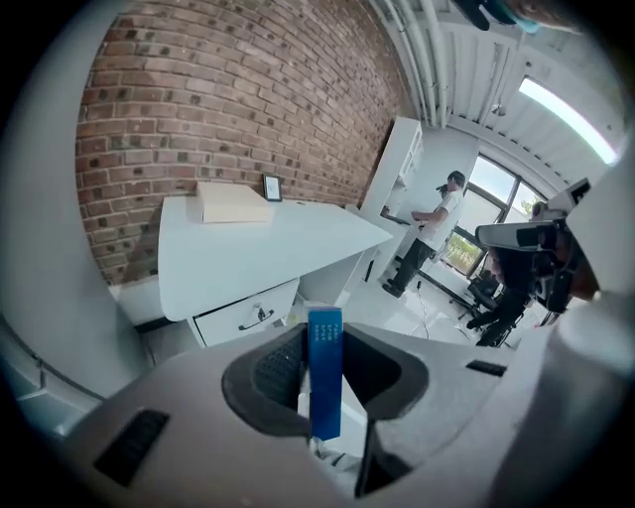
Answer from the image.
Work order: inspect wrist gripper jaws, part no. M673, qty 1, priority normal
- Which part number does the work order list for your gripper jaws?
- Part no. M673
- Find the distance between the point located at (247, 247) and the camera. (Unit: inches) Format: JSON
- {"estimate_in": 13.7}
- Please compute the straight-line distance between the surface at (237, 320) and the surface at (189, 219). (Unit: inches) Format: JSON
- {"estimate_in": 12.9}
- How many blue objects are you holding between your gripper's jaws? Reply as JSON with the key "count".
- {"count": 1}
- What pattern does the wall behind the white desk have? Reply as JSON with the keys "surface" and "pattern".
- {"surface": "wall", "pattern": "brick"}
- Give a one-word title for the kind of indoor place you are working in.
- Office
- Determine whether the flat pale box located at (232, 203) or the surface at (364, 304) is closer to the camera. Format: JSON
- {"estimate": "flat pale box located at (232, 203)"}
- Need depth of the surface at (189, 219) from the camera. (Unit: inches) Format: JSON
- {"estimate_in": 13.9}
